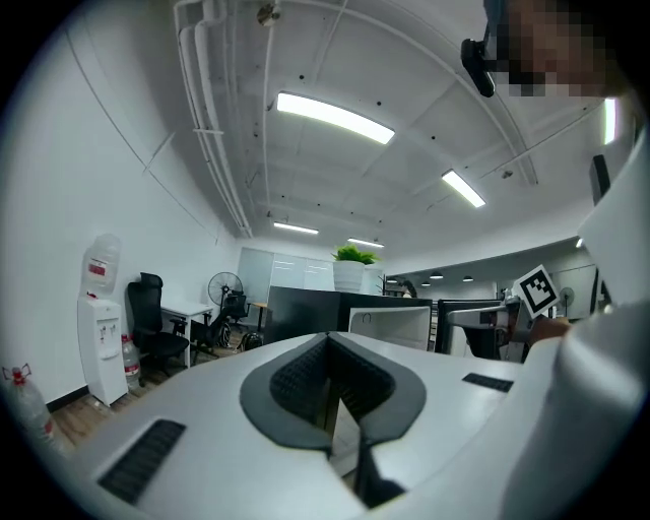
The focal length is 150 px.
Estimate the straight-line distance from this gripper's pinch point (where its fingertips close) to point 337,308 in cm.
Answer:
9.9

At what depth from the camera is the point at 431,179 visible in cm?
266.8

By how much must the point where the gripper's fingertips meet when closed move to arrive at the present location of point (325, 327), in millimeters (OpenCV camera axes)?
(-8, 51, 109)

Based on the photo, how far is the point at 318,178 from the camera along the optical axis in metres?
3.252

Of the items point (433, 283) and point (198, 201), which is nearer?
point (198, 201)

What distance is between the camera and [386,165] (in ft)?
8.649

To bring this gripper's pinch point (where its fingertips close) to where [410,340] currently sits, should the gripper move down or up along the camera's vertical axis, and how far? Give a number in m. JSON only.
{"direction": "down", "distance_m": 0.226}

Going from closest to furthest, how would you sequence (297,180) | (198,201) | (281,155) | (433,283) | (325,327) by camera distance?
(325,327)
(198,201)
(281,155)
(297,180)
(433,283)

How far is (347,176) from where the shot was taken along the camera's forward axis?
310.7cm

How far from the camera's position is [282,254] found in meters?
4.826

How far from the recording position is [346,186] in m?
3.431

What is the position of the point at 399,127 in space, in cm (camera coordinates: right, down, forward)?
(115.4, -205.5, 181.3)

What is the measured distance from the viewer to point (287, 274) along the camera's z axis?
4.753 m

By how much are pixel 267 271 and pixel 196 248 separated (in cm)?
236.6

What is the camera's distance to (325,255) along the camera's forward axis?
17.244ft

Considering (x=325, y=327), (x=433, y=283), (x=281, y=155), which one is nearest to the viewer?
(x=325, y=327)

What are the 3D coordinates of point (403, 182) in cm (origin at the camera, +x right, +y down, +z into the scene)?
(173.0, -169.8, 297.5)

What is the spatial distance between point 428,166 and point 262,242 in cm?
482.0

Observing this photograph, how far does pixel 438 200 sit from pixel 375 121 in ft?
10.077

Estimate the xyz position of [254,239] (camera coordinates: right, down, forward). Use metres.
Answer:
(-2.293, -0.626, 4.632)

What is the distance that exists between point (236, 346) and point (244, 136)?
3.903m

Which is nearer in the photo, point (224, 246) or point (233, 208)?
point (233, 208)

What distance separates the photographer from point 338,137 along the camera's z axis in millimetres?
2203

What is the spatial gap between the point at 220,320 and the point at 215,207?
2404mm

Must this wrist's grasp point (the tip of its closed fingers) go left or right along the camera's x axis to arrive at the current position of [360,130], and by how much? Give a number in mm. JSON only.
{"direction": "right", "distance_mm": 347}

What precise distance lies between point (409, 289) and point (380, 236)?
286.4 centimetres
